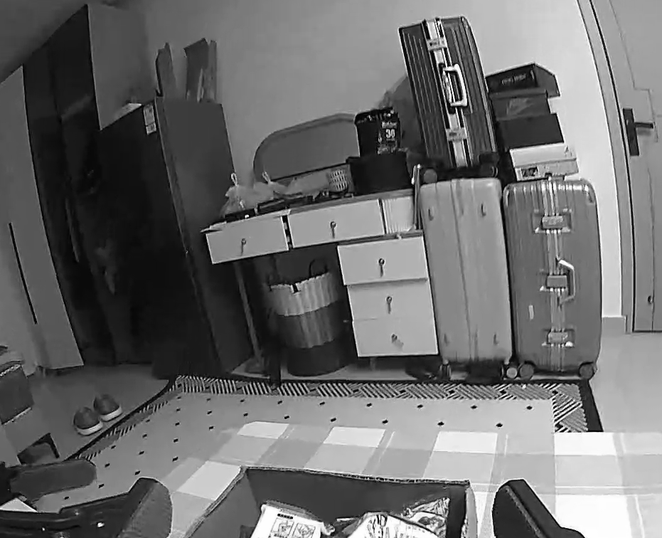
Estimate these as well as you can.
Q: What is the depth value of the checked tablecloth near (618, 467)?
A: ~41 centimetres
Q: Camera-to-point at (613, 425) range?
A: ~125 centimetres
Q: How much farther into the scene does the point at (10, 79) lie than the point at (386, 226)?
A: ~83 centimetres
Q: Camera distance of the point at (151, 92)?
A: ~261 centimetres
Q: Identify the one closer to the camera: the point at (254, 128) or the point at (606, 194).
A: The point at (606, 194)
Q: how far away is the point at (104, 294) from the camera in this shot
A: ~275 centimetres
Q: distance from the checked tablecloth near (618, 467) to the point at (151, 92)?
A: ~306 centimetres
